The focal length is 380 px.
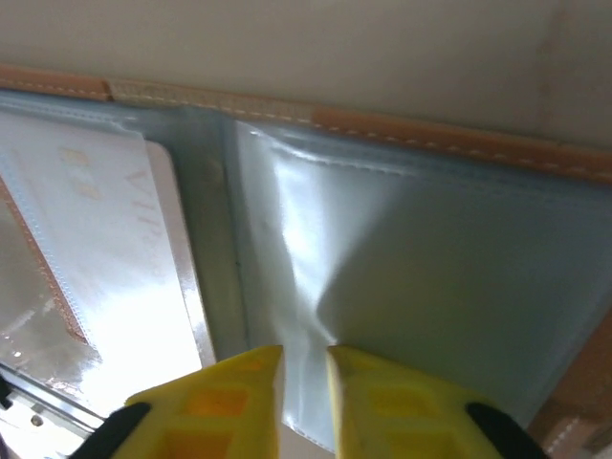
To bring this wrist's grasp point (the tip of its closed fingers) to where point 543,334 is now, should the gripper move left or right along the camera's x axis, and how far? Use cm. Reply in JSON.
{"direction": "right", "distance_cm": 4.1}

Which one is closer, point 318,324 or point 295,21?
point 295,21

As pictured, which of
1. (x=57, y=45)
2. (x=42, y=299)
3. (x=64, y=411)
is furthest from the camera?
(x=64, y=411)

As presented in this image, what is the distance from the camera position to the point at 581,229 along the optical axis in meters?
0.054

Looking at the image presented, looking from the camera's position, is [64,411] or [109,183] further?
[64,411]

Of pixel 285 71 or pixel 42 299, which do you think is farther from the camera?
pixel 42 299

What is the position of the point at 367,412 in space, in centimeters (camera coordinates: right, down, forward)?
(1.0, 3.0, 6.1)

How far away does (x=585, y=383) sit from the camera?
0.068 m

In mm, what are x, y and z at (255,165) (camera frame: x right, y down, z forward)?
(-9, -12, 72)

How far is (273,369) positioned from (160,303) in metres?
0.058

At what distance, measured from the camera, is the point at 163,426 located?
0.058 metres

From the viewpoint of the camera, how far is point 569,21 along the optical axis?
0.140 feet

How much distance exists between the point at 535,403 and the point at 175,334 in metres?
0.103

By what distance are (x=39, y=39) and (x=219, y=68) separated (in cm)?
4.5

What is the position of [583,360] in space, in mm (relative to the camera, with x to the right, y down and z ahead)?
(50, 23, 66)

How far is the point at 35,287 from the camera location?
0.158m

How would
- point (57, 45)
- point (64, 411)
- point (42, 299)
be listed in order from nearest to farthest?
point (57, 45) < point (42, 299) < point (64, 411)

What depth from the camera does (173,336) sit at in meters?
0.128

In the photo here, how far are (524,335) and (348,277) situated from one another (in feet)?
0.111

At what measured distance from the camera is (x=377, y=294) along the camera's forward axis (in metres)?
0.077

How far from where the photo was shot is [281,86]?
62mm

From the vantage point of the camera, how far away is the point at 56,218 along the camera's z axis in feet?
0.384

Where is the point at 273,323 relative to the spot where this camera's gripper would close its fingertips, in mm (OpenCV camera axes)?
(-9, -8, 7)

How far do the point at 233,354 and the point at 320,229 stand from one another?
6.5cm

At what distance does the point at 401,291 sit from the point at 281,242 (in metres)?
0.026

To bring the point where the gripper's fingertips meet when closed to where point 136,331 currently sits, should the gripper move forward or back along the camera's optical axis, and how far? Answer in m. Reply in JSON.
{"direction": "forward", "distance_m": 0.045}

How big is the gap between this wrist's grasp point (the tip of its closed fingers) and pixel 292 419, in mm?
45
